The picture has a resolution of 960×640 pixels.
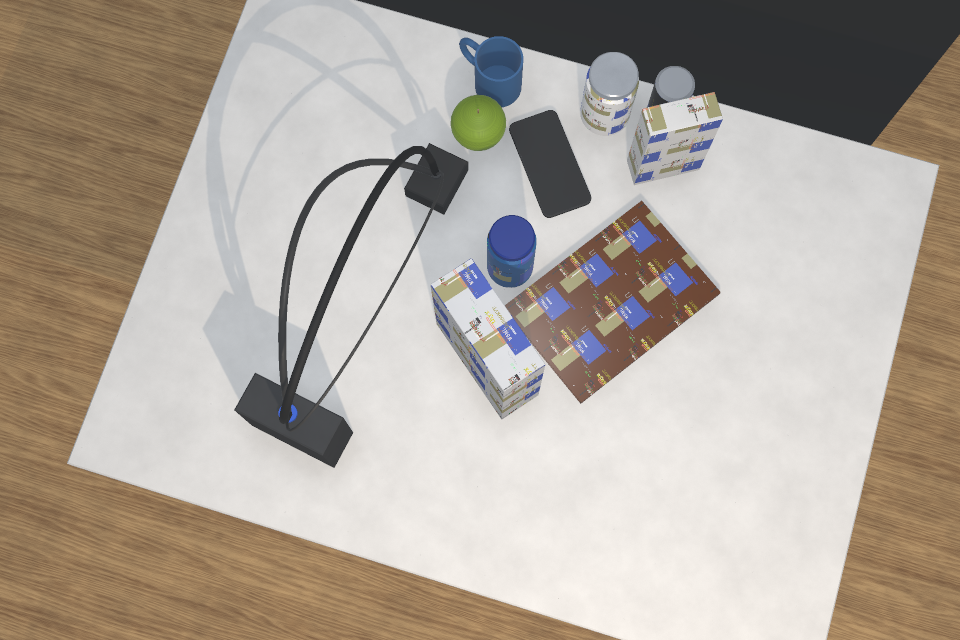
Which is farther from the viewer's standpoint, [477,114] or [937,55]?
[937,55]

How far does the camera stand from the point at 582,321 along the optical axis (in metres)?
1.725

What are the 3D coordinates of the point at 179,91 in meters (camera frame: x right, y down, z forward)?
(-0.605, -0.460, 2.540)

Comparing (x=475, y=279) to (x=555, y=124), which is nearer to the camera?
(x=475, y=279)

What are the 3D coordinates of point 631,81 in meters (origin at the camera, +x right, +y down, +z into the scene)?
(0.201, -0.317, 1.675)

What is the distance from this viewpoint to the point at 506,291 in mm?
1748

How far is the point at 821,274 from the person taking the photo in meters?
1.752

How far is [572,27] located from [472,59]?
56.7 centimetres

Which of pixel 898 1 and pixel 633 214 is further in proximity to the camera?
pixel 898 1

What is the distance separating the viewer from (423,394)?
1714 mm

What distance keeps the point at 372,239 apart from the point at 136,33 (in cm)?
108.1

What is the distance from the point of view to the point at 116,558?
232.0cm

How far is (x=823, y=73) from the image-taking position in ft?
7.200

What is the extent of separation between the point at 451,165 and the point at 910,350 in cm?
111.5

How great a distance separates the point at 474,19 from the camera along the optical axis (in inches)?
94.58

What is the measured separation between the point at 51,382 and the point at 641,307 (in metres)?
1.241

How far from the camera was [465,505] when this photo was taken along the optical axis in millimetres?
1679

